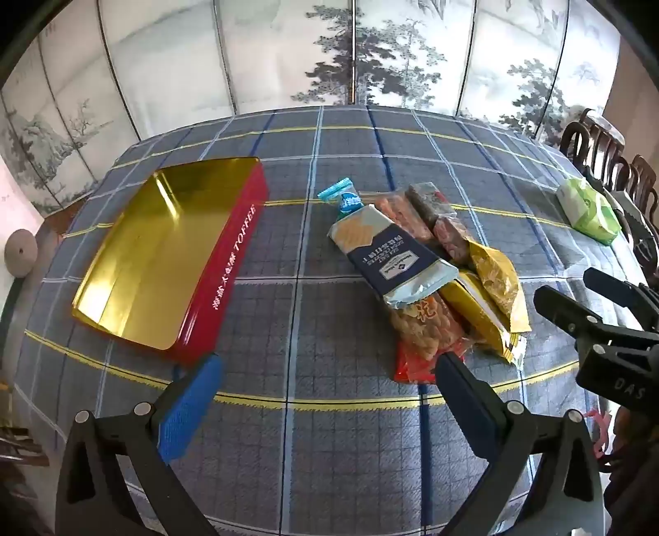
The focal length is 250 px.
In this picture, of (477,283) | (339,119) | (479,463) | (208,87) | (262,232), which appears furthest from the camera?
(208,87)

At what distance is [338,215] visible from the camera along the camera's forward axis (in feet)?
0.850

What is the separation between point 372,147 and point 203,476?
459mm

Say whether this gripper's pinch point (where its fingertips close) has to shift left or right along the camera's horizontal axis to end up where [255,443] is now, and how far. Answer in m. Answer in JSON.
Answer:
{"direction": "left", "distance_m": 0.054}

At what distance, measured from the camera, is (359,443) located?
0.507ft

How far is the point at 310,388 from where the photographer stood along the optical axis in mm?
180

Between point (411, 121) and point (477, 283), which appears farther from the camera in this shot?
point (411, 121)

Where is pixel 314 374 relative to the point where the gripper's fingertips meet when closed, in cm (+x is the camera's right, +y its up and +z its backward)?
(-1.1, -3.7, -5.5)

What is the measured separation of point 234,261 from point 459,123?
22.03 inches

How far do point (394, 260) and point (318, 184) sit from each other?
171 millimetres

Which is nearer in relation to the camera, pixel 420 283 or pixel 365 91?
pixel 420 283

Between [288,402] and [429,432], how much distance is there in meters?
0.109

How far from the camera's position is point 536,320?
197 mm

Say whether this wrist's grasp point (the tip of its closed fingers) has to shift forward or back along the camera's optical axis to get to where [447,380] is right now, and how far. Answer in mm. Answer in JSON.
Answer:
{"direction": "back", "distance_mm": 43}

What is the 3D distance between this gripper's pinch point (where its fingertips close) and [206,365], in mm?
65

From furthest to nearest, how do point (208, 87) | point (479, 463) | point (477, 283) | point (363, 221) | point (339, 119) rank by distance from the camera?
point (208, 87), point (339, 119), point (363, 221), point (477, 283), point (479, 463)

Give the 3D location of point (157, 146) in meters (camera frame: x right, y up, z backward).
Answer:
(-0.410, 0.321, -0.442)

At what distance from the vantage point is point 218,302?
20.0 centimetres

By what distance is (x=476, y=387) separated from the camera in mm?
72

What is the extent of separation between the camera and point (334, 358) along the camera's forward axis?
192mm

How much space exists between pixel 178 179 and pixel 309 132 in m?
0.239

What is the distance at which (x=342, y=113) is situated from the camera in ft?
1.469

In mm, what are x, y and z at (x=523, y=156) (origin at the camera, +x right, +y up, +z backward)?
(431, 273, -387)

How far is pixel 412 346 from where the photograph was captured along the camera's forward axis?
0.561ft

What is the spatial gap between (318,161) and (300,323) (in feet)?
0.799

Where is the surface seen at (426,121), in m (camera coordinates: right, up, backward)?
(0.209, 0.341, -0.436)

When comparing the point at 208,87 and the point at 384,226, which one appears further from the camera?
the point at 208,87
